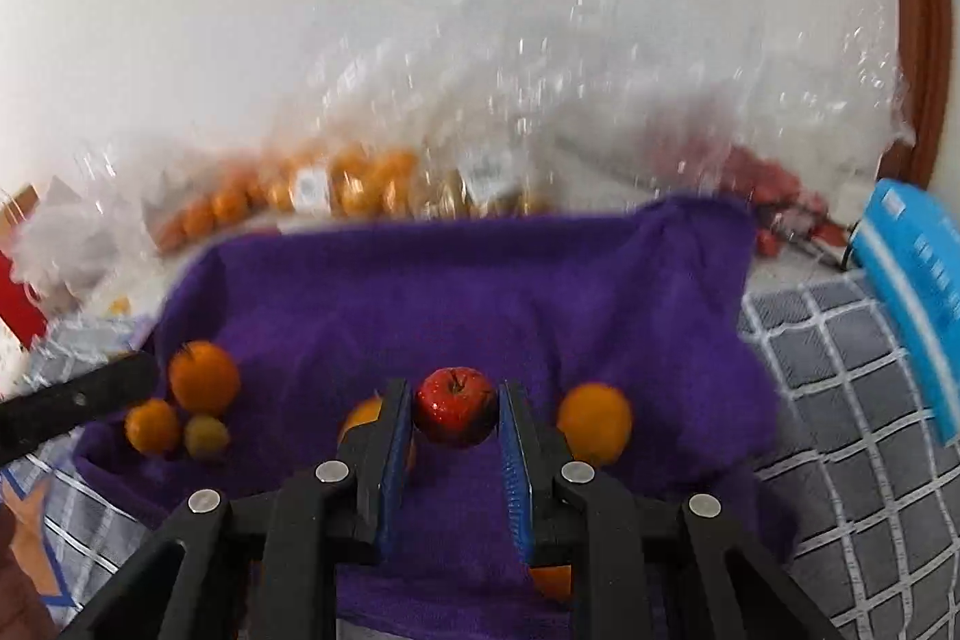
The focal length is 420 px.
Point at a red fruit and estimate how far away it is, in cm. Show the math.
Pixel: (456, 410)
Edges: (449, 445), (463, 367)
Size in the image = √((463 - 449)² + (445 - 367)²) = 79 px
True size ≈ 2.2 cm
Depth = focal length × true size / size in the image = 420 × 2.2 / 79 = 11.7 cm
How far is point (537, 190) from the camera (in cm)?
28.5
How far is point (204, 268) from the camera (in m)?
0.28
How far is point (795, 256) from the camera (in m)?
0.21
